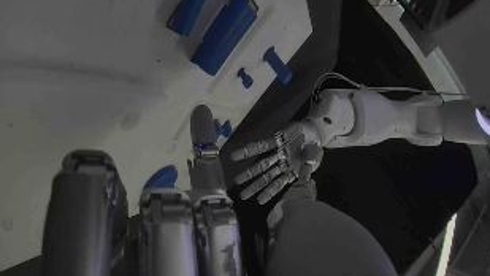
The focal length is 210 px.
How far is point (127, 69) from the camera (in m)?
0.15
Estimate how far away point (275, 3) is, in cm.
23.6
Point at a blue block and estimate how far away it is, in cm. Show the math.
Pixel: (238, 15)
Edge pixels: (213, 20), (240, 40)
Size in the image = √((240 − 213)² + (40 − 20)²) = 34 px
Physical size ≈ 2.9 cm
Depth = focal length × physical size / size in the image = 210 × 2.9 / 34 = 17.9 cm
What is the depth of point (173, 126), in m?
0.27
